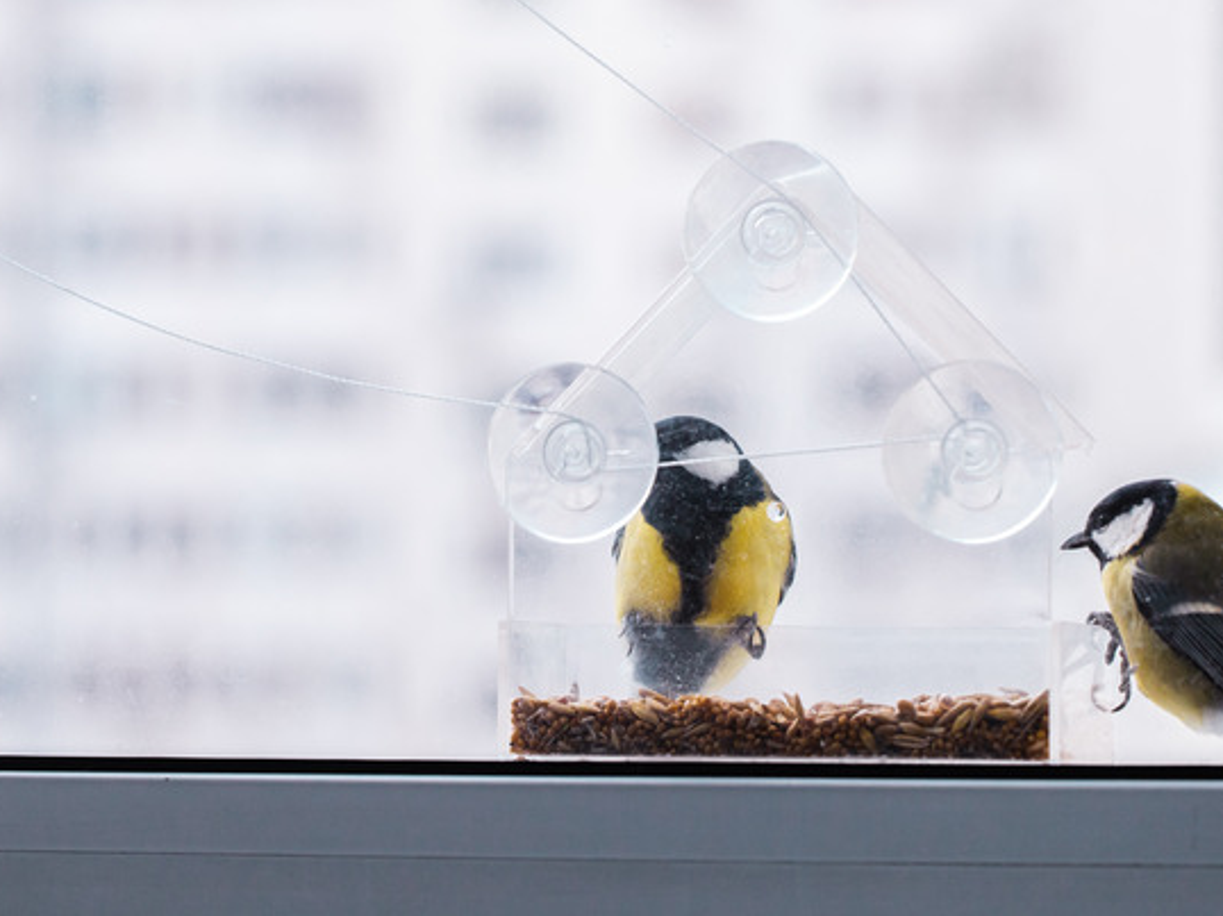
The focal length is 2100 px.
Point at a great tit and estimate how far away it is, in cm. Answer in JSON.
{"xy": [1203, 617], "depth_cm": 60.1}
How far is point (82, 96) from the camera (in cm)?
66.5
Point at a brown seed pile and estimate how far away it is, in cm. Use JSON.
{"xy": [783, 728], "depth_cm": 59.1}
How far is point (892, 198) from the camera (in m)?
0.640
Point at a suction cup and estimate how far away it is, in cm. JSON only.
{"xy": [771, 230], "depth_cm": 60.4}
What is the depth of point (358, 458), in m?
0.670
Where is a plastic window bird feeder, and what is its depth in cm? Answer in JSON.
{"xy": [835, 451], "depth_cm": 62.7}
